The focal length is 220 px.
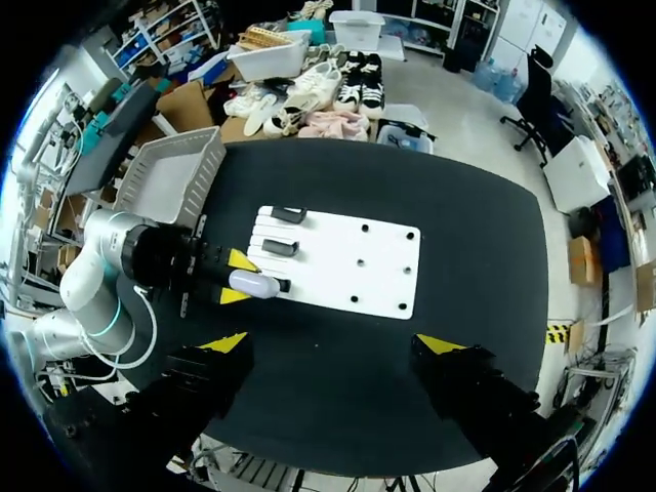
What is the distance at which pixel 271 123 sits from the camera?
0.68 m

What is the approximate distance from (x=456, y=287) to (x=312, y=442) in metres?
0.40

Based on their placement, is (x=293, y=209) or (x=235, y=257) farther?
(x=293, y=209)

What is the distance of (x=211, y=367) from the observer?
0.06 m

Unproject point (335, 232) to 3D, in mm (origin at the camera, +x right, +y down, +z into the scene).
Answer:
(5, -43, 370)

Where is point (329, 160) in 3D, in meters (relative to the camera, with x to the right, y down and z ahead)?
(-0.006, -0.201, 0.416)

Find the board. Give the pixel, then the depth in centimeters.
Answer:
(349, 262), 35.7 centimeters

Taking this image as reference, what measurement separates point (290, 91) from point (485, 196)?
83.4cm

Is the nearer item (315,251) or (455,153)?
(315,251)

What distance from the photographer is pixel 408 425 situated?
0.29m

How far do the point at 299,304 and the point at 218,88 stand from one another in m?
1.89

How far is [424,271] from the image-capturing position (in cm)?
35.4

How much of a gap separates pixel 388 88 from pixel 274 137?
1492 mm

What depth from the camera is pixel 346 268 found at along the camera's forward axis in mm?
355

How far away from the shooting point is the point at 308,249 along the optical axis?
36.6 cm

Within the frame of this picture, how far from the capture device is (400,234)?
14.28 inches

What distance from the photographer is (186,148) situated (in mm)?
432

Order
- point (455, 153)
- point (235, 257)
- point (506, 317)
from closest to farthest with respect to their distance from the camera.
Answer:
point (235, 257) → point (506, 317) → point (455, 153)
